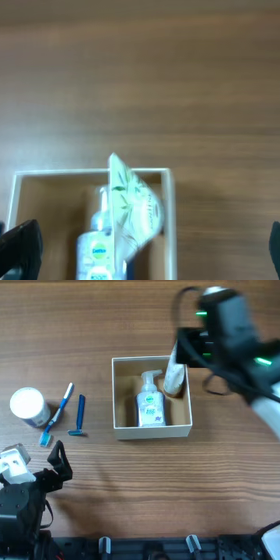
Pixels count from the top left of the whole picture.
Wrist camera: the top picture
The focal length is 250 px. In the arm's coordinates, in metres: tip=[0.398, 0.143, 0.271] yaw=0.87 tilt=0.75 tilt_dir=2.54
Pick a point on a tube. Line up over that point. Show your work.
Tube: at (132, 211)
Going straight down, the gripper lands at: (181, 227)
Gap right in the picture ≈ -0.037 m
Gap up in the picture ≈ 0.013 m
Picture right, in the arm's axes = (cos(yaw), sin(yaw)) = (cos(0.87), sin(0.87)) = (0.645, 0.764)
Picture up, in the arm's axes = (-sin(yaw), cos(yaw)) = (-0.764, 0.645)
Move = gap right · picture right + gap up · picture up = -0.037 · (0.645, 0.764) + 0.013 · (-0.764, 0.645) = (-0.034, -0.020) m
Target = tip + move = (0.398, 0.143) + (-0.034, -0.020) = (0.364, 0.123) m
Length of the move = √((-0.034)² + (-0.020)²) = 0.039 m
Lined up already (within 0.02 m)? 0.039 ≥ 0.02, so no
